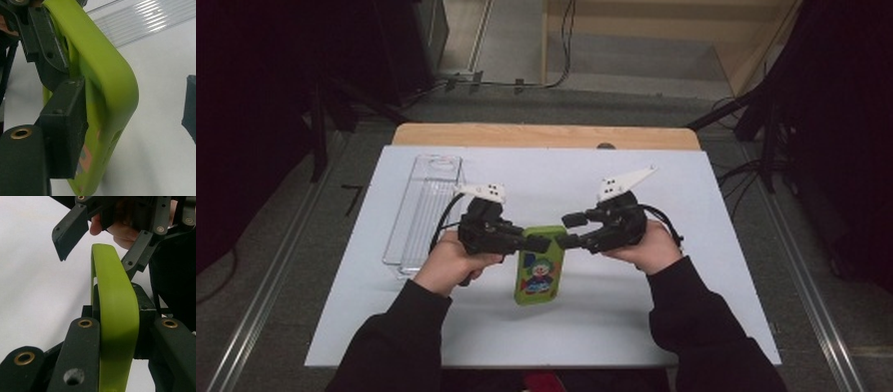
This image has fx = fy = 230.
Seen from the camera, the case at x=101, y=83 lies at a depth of 9.5 centimetres.
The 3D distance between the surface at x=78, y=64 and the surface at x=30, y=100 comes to 24.2 centimetres.
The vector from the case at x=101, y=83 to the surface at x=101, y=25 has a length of 32.0 centimetres.
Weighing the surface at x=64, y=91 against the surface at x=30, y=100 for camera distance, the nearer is the surface at x=64, y=91.
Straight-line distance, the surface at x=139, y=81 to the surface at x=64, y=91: 21.7 centimetres.
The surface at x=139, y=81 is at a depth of 29.2 centimetres.
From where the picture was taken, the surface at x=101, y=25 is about 39.1 centimetres away.
